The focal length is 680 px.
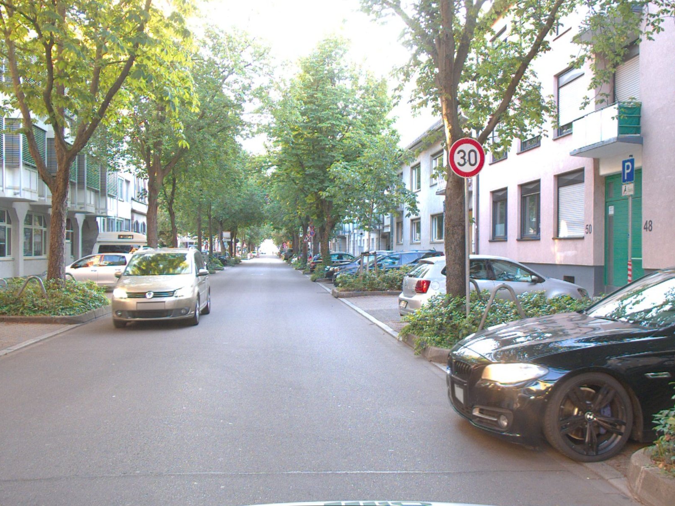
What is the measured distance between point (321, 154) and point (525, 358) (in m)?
31.3

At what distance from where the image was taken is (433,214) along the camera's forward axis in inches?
1506

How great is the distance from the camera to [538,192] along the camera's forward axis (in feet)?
76.4

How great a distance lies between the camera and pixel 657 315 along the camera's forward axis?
5.61 m

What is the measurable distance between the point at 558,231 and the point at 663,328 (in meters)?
17.0

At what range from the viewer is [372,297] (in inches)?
902

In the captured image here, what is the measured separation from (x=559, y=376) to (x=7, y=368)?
24.9 ft

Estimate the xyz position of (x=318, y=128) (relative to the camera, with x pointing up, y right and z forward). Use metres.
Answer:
(6.18, -0.98, 35.51)

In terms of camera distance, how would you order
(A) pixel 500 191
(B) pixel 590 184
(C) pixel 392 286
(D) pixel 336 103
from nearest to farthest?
(B) pixel 590 184, (C) pixel 392 286, (A) pixel 500 191, (D) pixel 336 103

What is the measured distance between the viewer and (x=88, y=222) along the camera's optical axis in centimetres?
4363

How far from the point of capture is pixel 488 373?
5.39m

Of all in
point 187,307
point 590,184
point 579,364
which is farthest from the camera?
point 590,184

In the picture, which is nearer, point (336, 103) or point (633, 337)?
point (633, 337)

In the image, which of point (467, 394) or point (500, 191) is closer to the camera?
point (467, 394)

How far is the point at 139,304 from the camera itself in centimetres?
1419

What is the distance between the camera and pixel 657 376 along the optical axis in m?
5.15

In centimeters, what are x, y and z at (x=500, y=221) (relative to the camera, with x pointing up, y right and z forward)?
(129, 703, 2943)

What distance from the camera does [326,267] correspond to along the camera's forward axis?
3677 centimetres

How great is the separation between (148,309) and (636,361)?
436 inches

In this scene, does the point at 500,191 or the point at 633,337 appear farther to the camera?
the point at 500,191

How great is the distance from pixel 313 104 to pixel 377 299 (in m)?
18.8

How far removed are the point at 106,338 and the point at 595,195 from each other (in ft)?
44.2

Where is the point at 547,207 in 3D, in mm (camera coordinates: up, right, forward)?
(1413, 6877, 22227)
